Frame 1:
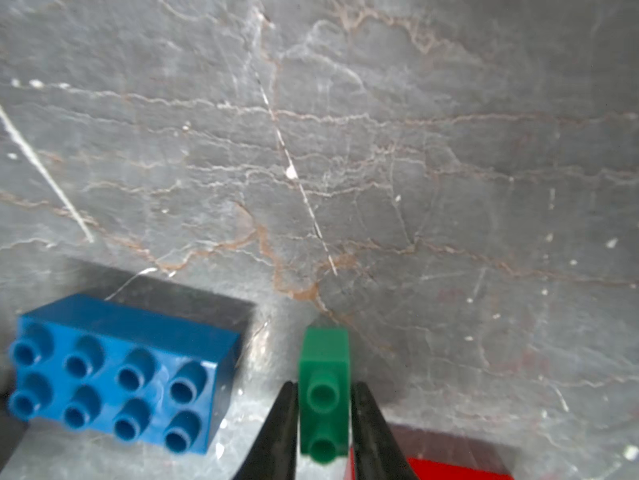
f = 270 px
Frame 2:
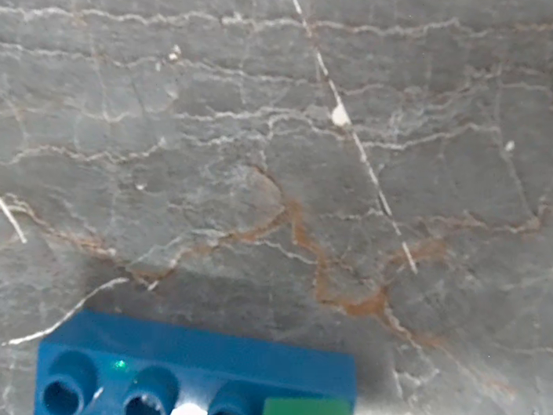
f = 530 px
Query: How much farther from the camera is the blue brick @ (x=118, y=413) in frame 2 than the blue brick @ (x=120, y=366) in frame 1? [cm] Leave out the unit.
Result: 2.6
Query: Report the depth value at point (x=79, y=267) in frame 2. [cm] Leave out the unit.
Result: 11.9
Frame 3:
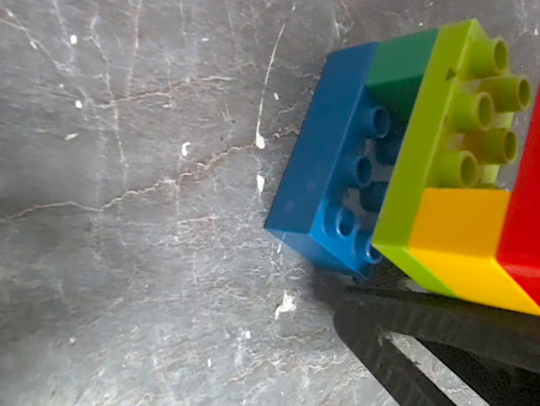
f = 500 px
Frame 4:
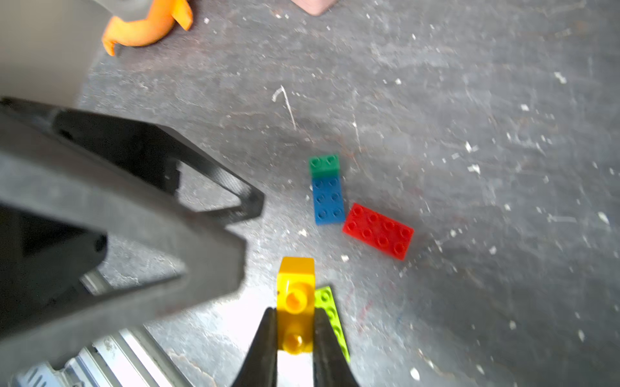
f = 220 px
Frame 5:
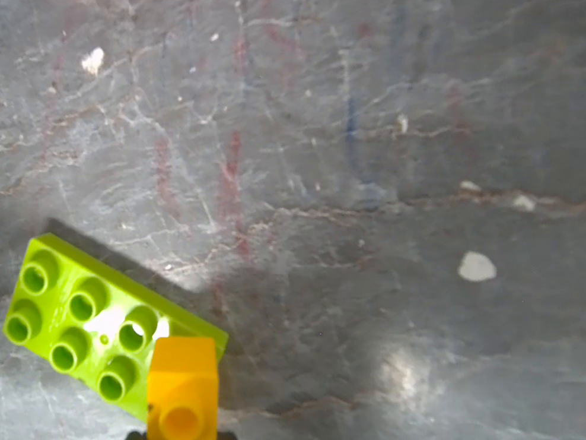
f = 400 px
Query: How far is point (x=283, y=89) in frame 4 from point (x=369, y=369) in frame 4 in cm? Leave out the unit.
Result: 31.7
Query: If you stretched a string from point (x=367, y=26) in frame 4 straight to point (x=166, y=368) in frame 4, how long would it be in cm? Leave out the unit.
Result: 46.9
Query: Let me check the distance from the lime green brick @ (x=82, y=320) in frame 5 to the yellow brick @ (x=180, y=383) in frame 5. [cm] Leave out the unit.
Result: 3.6
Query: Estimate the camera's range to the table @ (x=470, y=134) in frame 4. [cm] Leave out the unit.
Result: 24.3
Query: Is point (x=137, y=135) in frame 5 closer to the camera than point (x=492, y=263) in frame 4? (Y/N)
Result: Y
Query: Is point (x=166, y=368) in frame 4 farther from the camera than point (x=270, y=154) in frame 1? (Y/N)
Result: Y
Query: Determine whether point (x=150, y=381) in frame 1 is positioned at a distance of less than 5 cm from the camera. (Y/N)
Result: N
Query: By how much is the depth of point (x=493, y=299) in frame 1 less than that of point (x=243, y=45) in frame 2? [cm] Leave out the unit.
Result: 2.1
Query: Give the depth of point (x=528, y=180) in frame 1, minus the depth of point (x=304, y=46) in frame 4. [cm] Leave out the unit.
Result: -23.3
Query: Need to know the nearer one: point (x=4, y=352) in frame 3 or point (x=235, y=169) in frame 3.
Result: point (x=4, y=352) in frame 3
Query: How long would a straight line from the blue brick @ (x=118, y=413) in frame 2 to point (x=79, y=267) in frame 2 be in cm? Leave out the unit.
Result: 3.1
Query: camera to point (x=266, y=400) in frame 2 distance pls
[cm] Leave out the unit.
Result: 10.3
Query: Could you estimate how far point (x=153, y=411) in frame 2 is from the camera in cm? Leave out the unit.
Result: 10.7
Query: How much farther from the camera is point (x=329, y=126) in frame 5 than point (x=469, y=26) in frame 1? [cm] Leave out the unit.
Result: 2.8
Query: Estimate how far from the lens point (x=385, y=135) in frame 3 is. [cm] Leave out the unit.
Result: 16.8
